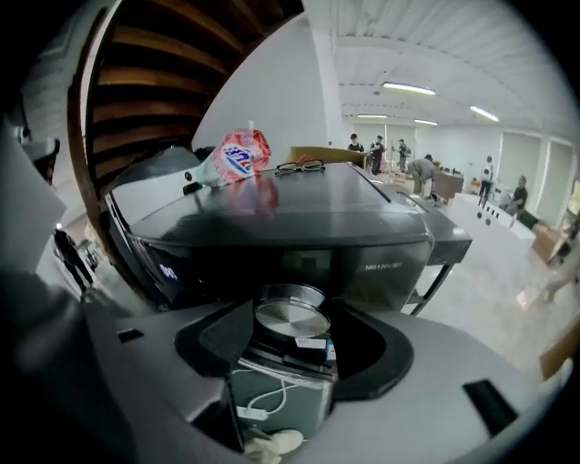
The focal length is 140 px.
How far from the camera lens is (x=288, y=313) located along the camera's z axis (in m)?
0.09

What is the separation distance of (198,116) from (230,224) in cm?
199.3

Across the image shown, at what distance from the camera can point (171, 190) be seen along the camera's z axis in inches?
19.44

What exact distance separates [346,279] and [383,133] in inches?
269.81

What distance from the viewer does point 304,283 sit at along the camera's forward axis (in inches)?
3.85

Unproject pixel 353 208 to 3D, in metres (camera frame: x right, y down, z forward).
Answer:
(0.052, -0.019, 0.105)

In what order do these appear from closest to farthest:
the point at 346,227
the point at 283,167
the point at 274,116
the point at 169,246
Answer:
the point at 346,227 → the point at 169,246 → the point at 283,167 → the point at 274,116

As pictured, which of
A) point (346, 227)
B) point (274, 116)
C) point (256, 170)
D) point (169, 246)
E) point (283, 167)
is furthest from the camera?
point (274, 116)

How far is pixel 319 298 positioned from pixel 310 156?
1037 mm

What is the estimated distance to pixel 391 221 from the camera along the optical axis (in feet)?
0.28

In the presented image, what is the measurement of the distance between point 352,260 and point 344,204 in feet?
0.17

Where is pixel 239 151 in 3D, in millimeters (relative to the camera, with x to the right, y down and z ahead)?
(-174, -272, 410)

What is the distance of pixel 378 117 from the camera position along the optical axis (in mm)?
3849

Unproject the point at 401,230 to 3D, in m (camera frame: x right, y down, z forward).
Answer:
(0.072, -0.001, 0.075)

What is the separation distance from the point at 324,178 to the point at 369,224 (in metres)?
0.12

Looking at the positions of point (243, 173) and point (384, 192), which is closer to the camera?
point (384, 192)

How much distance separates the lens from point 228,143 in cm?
39.2

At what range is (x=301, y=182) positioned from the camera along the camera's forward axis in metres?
0.18

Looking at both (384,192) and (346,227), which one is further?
(384,192)

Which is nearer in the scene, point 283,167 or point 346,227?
point 346,227

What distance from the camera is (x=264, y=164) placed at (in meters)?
0.51

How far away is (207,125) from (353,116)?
5.53m

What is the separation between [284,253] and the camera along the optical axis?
90 millimetres
